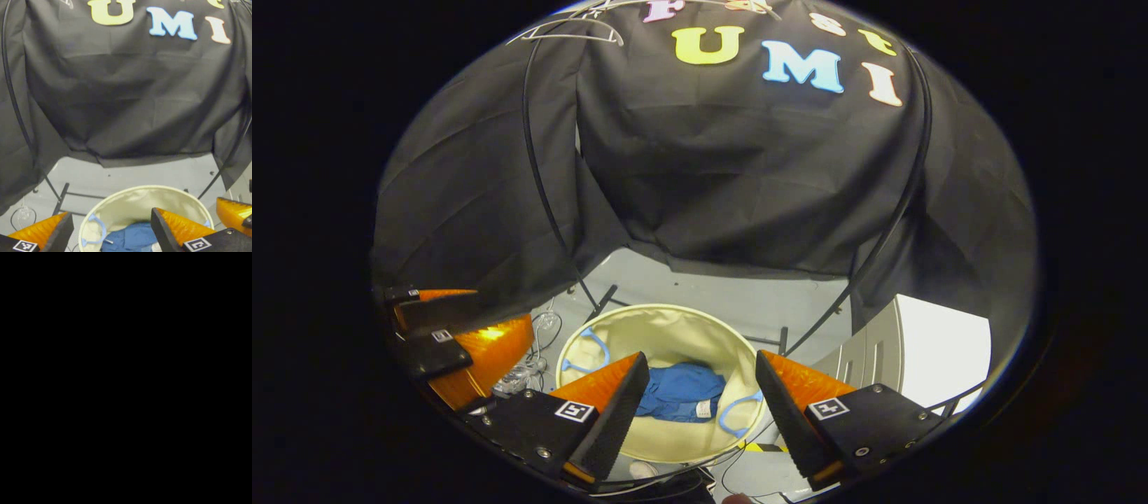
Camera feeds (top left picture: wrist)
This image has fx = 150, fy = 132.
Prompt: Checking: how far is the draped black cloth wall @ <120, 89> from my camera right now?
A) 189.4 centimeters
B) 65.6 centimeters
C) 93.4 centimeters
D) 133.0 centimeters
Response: C) 93.4 centimeters

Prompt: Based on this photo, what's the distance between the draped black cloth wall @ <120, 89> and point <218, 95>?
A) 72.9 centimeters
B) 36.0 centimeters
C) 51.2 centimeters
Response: A) 72.9 centimeters

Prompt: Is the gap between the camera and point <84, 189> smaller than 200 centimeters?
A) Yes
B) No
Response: A) Yes

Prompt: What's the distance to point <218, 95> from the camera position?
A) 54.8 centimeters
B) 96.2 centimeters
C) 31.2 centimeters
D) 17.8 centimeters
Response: B) 96.2 centimeters

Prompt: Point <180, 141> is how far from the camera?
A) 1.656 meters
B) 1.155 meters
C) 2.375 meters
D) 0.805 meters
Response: B) 1.155 meters

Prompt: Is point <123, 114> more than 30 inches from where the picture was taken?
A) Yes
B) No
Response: A) Yes

